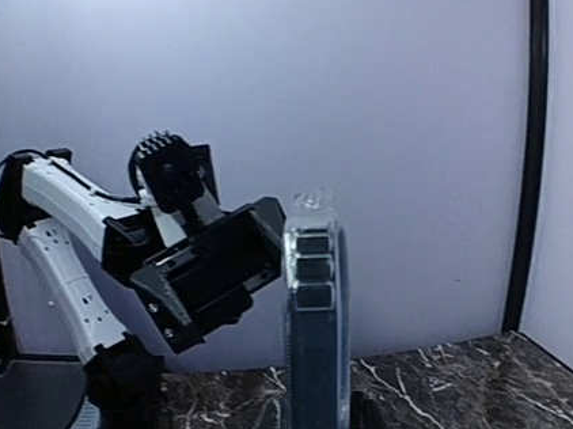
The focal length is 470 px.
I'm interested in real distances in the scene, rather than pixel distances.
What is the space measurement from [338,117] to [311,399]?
71.9 centimetres

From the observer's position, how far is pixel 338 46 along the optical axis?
734 millimetres

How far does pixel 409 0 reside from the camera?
736mm

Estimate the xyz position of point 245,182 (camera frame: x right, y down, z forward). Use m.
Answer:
(-0.068, -0.052, 0.760)

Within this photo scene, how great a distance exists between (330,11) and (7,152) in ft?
1.92

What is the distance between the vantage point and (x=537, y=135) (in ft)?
2.71

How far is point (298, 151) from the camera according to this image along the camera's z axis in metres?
0.76

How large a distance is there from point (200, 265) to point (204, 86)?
1.461 ft

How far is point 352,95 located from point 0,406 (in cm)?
77.1

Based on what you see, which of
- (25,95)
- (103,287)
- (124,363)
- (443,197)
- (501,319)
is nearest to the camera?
(124,363)

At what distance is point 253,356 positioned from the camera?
81.8 centimetres

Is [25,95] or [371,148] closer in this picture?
[25,95]

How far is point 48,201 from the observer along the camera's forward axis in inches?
19.94

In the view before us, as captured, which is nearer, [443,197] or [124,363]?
[124,363]

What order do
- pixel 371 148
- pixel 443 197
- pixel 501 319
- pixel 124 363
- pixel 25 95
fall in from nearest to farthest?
pixel 124 363 → pixel 25 95 → pixel 371 148 → pixel 443 197 → pixel 501 319

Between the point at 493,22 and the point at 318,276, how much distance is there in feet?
2.91

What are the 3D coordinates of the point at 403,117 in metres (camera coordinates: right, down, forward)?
(0.206, -0.170, 0.788)

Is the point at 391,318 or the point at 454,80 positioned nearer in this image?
the point at 454,80

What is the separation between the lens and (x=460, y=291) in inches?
35.31

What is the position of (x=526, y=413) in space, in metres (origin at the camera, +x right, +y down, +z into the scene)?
(0.366, 0.317, 0.615)

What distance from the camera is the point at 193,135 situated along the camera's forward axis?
724mm

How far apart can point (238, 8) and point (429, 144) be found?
41.3 cm

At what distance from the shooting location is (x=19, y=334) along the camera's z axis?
0.74 metres
